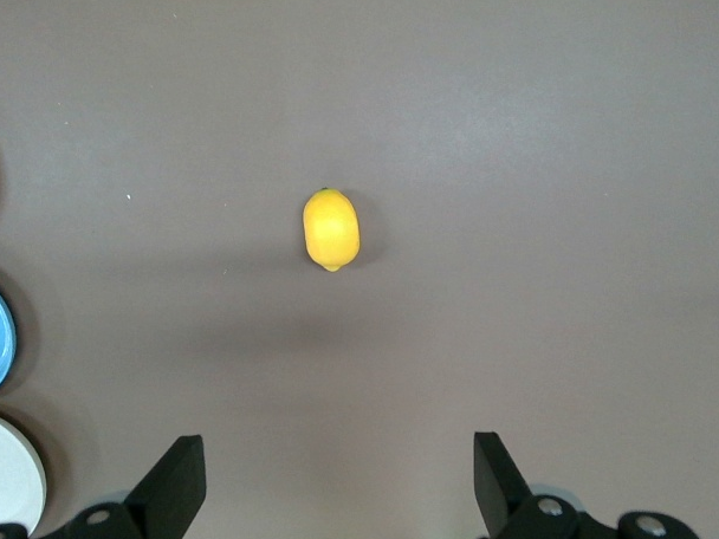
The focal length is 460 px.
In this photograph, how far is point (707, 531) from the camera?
0.59 meters

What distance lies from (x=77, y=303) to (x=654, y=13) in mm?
758

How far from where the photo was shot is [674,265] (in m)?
0.53

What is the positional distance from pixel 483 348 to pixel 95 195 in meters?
0.51

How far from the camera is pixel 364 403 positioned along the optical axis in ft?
1.94

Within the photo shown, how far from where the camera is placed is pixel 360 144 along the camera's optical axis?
0.53m

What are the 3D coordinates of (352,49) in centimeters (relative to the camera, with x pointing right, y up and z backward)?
(-0.7, 24.7, -51.2)

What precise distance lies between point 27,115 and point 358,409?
21.20 inches

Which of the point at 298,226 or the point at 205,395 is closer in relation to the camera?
the point at 298,226

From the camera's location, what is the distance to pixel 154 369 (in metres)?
0.60

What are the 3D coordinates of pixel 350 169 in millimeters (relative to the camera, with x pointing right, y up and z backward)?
(-10, 117, -537)

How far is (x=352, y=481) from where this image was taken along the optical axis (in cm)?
61.4

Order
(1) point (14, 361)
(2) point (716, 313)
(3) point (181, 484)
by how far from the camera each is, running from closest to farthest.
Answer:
1. (3) point (181, 484)
2. (2) point (716, 313)
3. (1) point (14, 361)

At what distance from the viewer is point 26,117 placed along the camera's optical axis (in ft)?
1.80

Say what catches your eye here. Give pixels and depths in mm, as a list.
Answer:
- table [337, 469]: 612 mm

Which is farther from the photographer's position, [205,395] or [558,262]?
[205,395]

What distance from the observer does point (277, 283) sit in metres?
0.57

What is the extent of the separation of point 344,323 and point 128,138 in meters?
0.34
